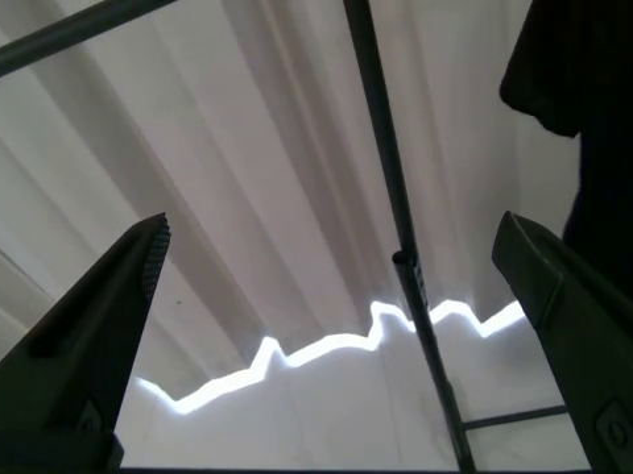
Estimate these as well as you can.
what is distance between the surface at (x=437, y=374) and the surface at (x=354, y=190)
[A] 47.7 centimetres
[B] 23.1 centimetres
[C] 68.6 centimetres
[D] 33.2 centimetres

[A]

For my depth test, please say which of the surface at (x=354, y=190) and the surface at (x=437, y=374) is the farther object.
[A] the surface at (x=354, y=190)
[B] the surface at (x=437, y=374)

[A]

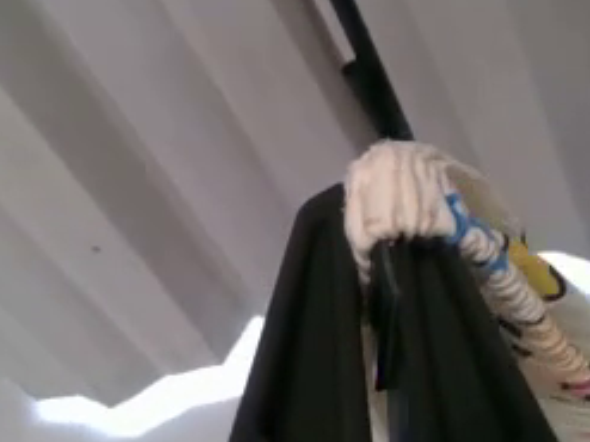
what is distance between the surface at (x=240, y=166) and the surface at (x=115, y=75)
[A] 14.0 centimetres
[B] 4.4 centimetres
[C] 7.9 centimetres
[D] 25.0 centimetres

[D]

